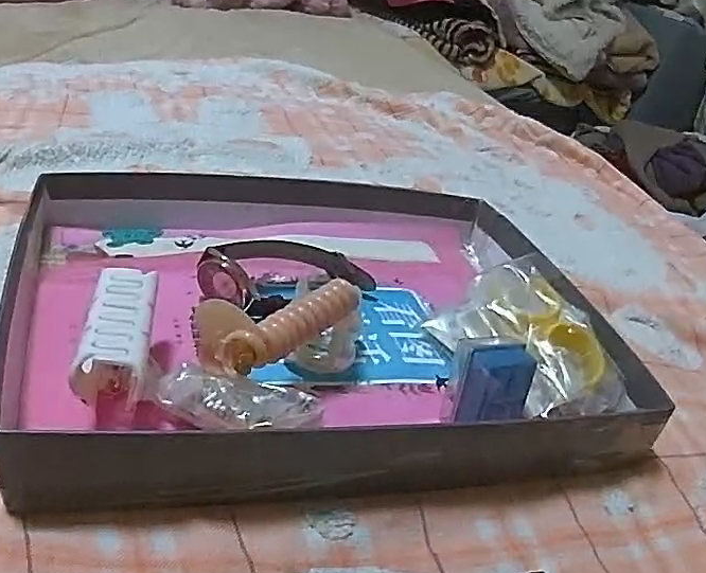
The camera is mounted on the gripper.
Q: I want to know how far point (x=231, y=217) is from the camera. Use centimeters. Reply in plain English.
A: The z-distance from the camera to point (x=231, y=217) is 41.3 cm.
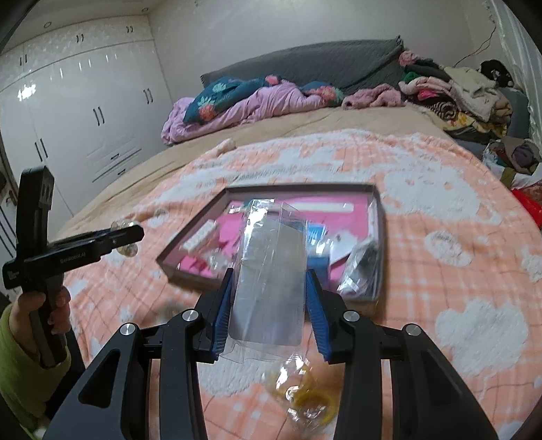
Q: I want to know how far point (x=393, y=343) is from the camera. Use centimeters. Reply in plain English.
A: The z-distance from the camera to point (x=393, y=343) is 6.2 cm.
